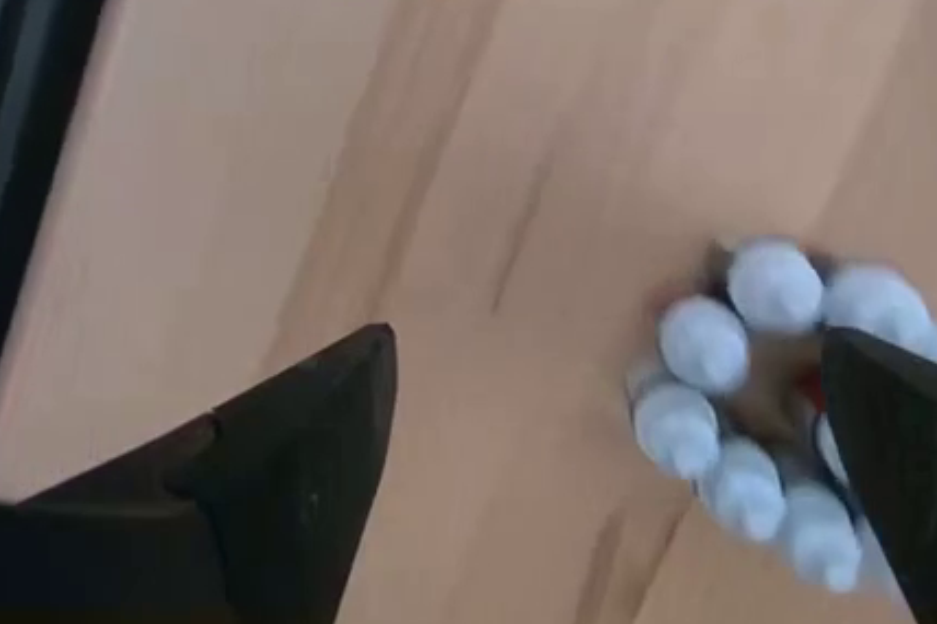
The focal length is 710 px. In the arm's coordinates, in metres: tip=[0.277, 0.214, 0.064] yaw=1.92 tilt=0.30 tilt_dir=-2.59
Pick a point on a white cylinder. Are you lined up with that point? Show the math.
White cylinder: at (771, 279)
Going straight down, the gripper lands at: (601, 319)
Offset right in the image ≈ 0.035 m
Offset up in the image ≈ 0.014 m
Image right, in the arm's axes = (cos(yaw), sin(yaw)) = (cos(1.92), sin(1.92)) = (-0.342, 0.940)
Image up, in the arm's axes = (-sin(yaw), cos(yaw)) = (-0.940, -0.342)
Move = offset right × image right + offset up × image up = 0.035 × (-0.342, 0.940) + 0.014 × (-0.940, -0.342) = (-0.025, 0.028) m
Goal = tip + move = (0.277, 0.214) + (-0.025, 0.028) = (0.252, 0.242) m
Distance to move = √((-0.025)² + 0.028²) = 0.038 m
Lined up (within 0.02 m)? 0.038 ≥ 0.02, so no
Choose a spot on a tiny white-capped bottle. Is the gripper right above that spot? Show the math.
Tiny white-capped bottle: at (743, 487)
Going straight down, the gripper lands at: (601, 319)
Offset right in the image ≈ 0.031 m
Offset up in the image ≈ -0.032 m
Image right, in the arm's axes = (cos(yaw), sin(yaw)) = (cos(1.92), sin(1.92)) = (-0.342, 0.940)
Image up, in the arm's axes = (-sin(yaw), cos(yaw)) = (-0.940, -0.342)
Move = offset right × image right + offset up × image up = 0.031 × (-0.342, 0.940) + (-0.032) × (-0.940, -0.342) = (0.019, 0.040) m
Goal = tip + move = (0.277, 0.214) + (0.019, 0.040) = (0.296, 0.254) m
Distance to move = √(0.019² + 0.040²) = 0.044 m
Lined up (within 0.02 m)? 0.044 ≥ 0.02, so no
